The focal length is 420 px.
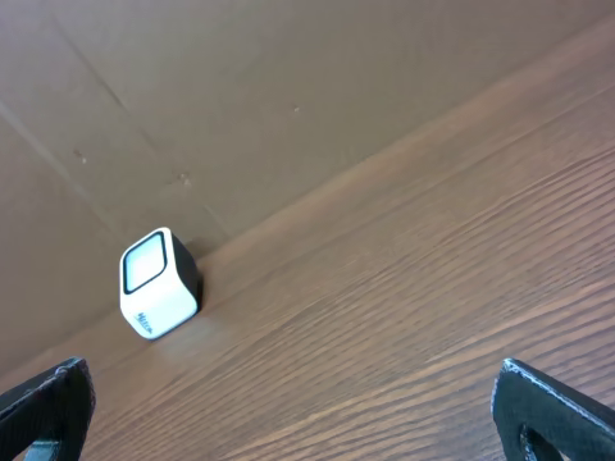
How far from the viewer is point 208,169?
0.603 metres

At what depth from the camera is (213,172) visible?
1.988ft

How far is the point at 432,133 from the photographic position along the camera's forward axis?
21.86 inches

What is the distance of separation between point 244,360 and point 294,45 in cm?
39.0

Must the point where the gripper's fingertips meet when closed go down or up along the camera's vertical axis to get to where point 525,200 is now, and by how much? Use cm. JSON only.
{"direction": "up", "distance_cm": 6.0}

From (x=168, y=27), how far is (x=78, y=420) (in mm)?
531

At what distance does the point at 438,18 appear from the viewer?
1.745 feet

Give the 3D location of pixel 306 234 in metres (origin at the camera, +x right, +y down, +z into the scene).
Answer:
(-0.002, 0.006, 0.526)

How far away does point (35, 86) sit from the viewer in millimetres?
531

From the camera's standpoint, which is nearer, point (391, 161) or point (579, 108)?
point (579, 108)

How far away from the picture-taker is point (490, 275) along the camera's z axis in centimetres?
31.7

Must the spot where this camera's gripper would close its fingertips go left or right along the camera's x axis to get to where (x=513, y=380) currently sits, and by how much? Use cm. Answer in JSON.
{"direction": "right", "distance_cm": 4.7}

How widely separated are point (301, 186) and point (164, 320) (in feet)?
0.890

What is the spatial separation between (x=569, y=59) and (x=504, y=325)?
1.315 feet

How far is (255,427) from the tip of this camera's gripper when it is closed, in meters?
0.264

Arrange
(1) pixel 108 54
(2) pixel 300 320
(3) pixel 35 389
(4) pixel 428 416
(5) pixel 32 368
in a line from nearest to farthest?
(3) pixel 35 389 → (4) pixel 428 416 → (2) pixel 300 320 → (1) pixel 108 54 → (5) pixel 32 368

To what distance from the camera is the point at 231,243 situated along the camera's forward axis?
638mm

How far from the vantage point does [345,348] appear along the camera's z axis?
340mm

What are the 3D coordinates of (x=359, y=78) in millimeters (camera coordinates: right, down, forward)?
(69, -204, 559)

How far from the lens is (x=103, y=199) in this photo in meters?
0.612

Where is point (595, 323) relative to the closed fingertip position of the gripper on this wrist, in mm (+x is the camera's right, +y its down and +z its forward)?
(171, 20, 152)

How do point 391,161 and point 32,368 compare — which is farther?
point 32,368

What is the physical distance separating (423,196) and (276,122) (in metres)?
0.241

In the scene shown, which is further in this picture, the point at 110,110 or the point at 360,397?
the point at 110,110

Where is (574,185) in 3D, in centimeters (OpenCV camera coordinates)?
(21.5, -3.7, 34.2)

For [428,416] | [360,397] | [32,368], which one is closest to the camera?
[428,416]

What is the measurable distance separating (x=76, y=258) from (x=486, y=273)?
2.010 ft
